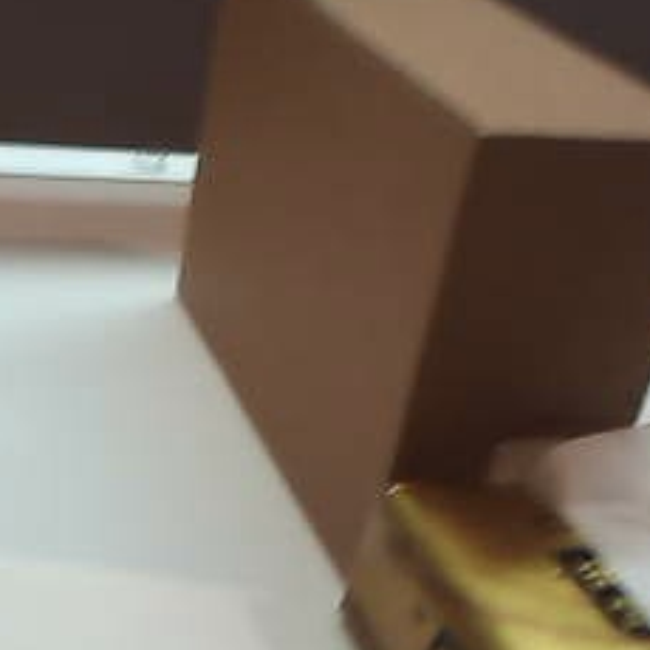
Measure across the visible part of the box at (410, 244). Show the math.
Real size: about 21.4 cm
Edge pixels: (306, 514), (505, 3)
Size in pixels = sqrt((505 - 306)^2 + (514 - 3)^2) = 548 px
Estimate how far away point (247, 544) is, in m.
0.467
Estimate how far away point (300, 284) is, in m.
0.487
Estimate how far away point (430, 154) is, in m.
0.392
